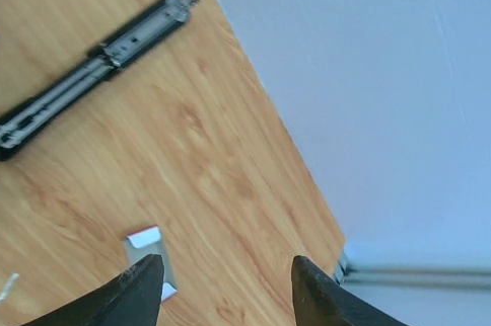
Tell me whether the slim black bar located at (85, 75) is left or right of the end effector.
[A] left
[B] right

[A]

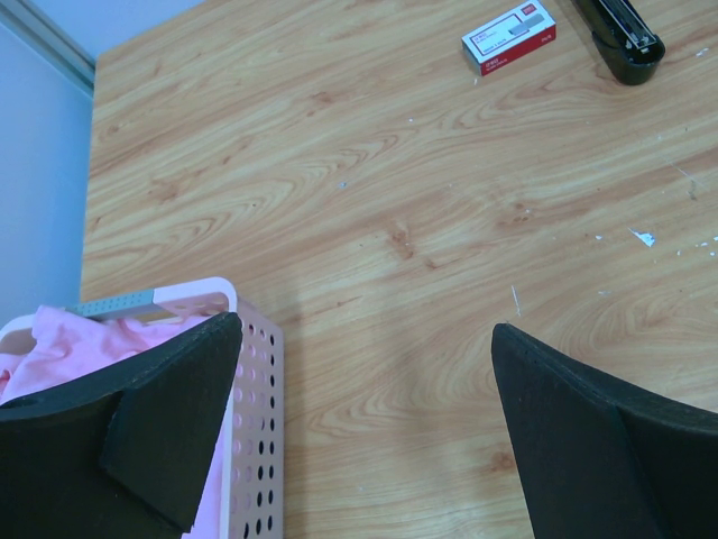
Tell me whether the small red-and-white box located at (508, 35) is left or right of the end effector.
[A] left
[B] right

[B]

